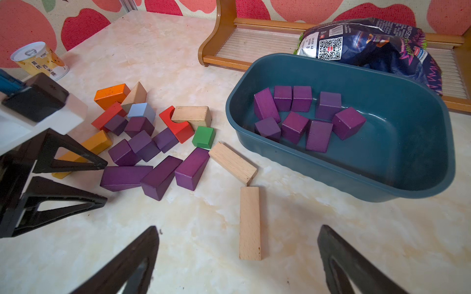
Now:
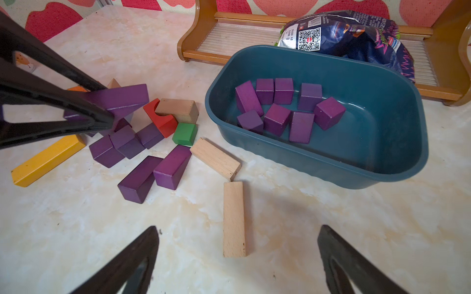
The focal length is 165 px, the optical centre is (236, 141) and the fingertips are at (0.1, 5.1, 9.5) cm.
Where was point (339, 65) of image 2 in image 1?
[360, 75]
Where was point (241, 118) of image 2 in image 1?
[258, 125]
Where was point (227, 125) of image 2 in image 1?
[247, 132]
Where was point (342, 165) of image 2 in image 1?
[360, 177]
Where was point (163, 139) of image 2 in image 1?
[177, 143]
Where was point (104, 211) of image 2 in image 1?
[129, 206]
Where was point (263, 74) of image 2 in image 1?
[281, 82]
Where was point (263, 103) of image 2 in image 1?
[280, 110]
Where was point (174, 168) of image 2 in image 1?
[194, 169]
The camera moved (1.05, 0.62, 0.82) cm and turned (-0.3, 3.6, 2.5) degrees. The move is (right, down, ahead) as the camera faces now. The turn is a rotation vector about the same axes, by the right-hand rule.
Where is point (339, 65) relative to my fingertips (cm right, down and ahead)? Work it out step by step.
Same point in image 1: (360, 75)
Lens distortion: small
With the camera's turn undone = (360, 75) rotated by (0.3, -3.6, -2.5) degrees = (342, 72)
Disparity in y = 72 - 65 = 7 px, too small to triangulate
Estimated depth ≈ 23.9 cm
Right of the camera ≈ 15.0 cm
Down from the camera ≈ -10.3 cm
Offset = (right, down, depth) - fingertips = (15.0, -10.3, 23.9) - (0.1, 5.1, 9.5) = (14.9, -15.4, 14.4) cm
Between the fingers? no
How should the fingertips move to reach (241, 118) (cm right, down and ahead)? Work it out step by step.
Same point in image 1: (258, 125)
Lens distortion: small
With the camera's turn undone = (258, 125) rotated by (0.3, -3.6, -2.5) degrees = (247, 124)
Disparity in x = 247 - 241 = 6 px, too small to triangulate
Estimated depth ≈ 24.1 cm
Right of the camera ≈ 0.6 cm
Down from the camera ≈ -3.1 cm
Offset = (right, down, depth) - fingertips = (0.6, -3.1, 24.1) - (0.1, 5.1, 9.5) = (0.5, -8.2, 14.6) cm
Between the fingers? no
